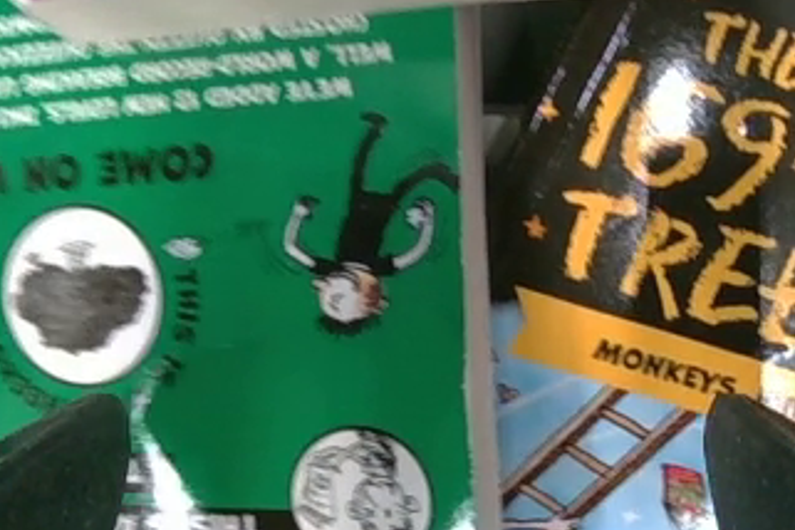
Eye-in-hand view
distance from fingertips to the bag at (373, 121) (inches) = Not in this picture
end effector to the green book at (142, 248) axial (inches) = 1
